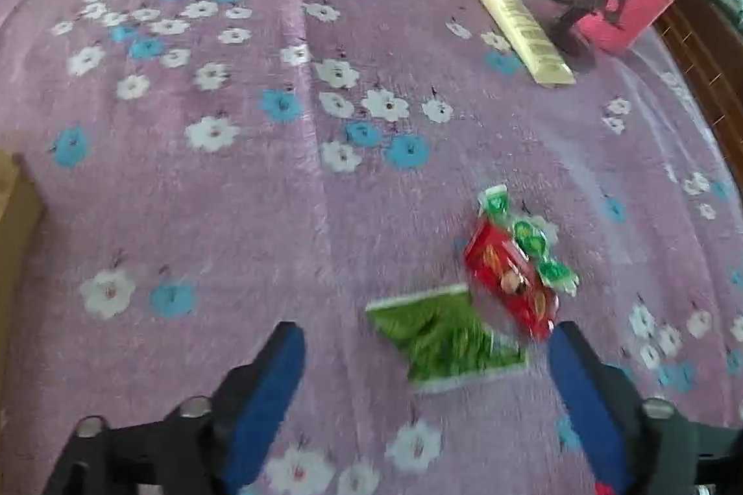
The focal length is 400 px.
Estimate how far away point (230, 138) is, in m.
0.18
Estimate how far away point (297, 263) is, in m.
0.17
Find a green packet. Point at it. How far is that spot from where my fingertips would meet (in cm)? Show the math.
Where the fingertips would meet: at (424, 330), depth ≈ 13.1 cm
Green packet: at (448, 343), depth ≈ 16.6 cm
Forward = object depth - fingertip depth = 16.6 - 13.1 = 3.5 cm
Right of the fingertips ≈ 1.0 cm
Down from the fingertips ≈ 1.5 cm
Total distance = √(forward² + right² + down²) = √(3.5² + 1.0² + 1.5²) = 3.9 cm
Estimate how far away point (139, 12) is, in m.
0.19
